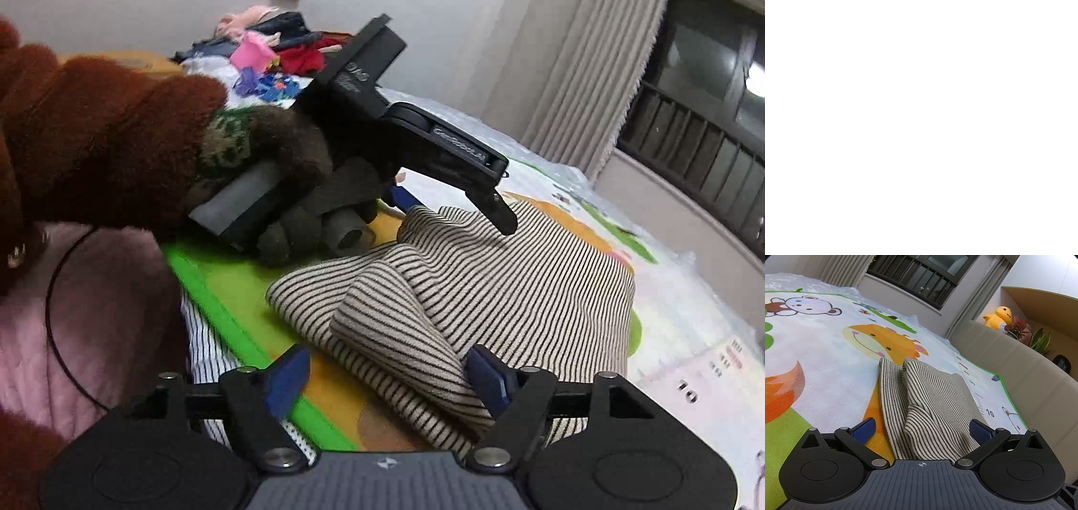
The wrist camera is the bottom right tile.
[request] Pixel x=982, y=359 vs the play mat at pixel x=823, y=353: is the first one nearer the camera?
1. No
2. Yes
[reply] 1
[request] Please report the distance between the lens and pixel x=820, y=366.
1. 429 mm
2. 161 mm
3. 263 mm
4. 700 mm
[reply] 2
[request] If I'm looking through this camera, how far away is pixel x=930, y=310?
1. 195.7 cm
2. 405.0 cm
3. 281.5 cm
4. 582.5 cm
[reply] 1
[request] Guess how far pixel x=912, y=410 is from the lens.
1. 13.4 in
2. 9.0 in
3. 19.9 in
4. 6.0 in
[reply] 4
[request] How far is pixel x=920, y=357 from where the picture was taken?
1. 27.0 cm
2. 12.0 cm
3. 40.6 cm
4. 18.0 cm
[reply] 3
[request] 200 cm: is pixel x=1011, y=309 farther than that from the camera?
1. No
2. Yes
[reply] 1
